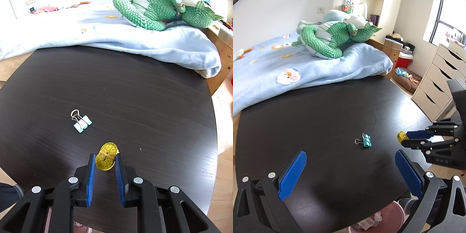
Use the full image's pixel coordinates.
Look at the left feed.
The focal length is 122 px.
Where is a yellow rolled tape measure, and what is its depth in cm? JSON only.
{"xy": [107, 158], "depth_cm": 12.3}
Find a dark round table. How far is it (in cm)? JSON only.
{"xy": [124, 88], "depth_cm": 21.8}
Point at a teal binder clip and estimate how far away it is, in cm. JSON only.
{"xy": [82, 123], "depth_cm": 18.1}
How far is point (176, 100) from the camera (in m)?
0.200
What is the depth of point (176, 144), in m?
0.165
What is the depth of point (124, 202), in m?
0.067
